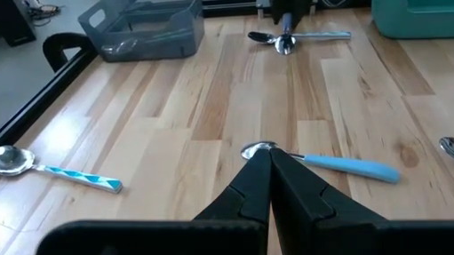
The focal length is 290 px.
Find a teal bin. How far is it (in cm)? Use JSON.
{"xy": [450, 0], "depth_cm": 52.7}
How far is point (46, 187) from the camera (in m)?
0.311
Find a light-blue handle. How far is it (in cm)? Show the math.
Location: (366, 168)
Edge pixels: (307, 155), (399, 176)
Size in the image = √((399 - 307)² + (176 - 155)²) = 94 px
Physical size ≈ 8.7 cm
Depth = focal length · physical size / size in the image = 290 · 8.7 / 94 = 26.8 cm
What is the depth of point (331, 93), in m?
0.386
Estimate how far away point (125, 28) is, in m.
0.615
